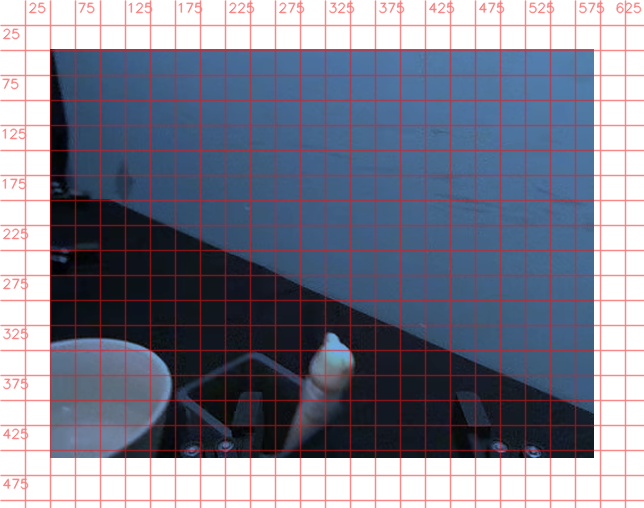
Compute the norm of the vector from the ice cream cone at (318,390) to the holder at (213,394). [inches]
2.5 inches

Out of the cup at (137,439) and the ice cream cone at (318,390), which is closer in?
the ice cream cone

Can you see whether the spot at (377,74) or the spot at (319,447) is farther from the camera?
the spot at (377,74)

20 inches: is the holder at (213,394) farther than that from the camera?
no

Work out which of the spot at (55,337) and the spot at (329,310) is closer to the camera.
the spot at (55,337)

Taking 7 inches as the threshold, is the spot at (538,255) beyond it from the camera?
yes

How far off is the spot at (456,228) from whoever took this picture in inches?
18.2 inches

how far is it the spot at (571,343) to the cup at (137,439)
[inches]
14.3 inches

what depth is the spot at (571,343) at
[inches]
16.4 inches

